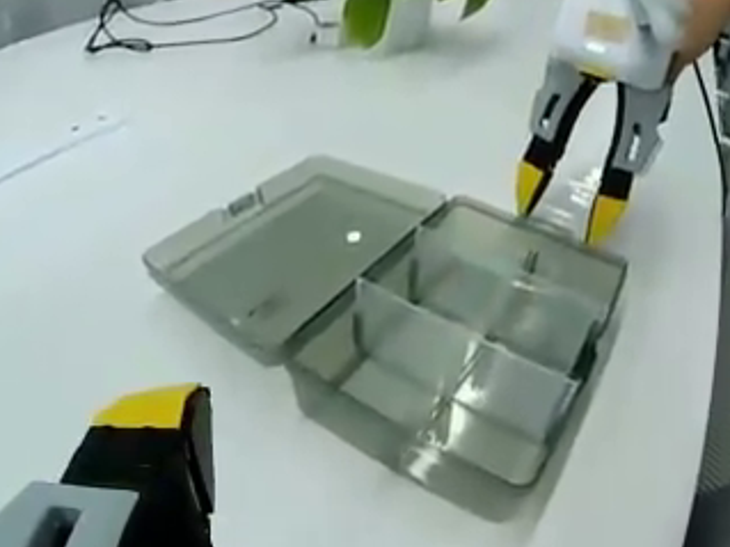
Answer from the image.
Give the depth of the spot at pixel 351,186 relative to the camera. Roughly 34.3 cm.
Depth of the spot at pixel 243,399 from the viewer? Roughly 23.7 cm.
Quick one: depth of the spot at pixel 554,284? Roughly 28.1 cm.
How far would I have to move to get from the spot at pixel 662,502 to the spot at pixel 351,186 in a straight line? Roughly 28.0 cm.
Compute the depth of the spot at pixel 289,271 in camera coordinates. Roughly 27.3 cm.
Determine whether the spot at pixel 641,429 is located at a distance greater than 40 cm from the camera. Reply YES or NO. NO.
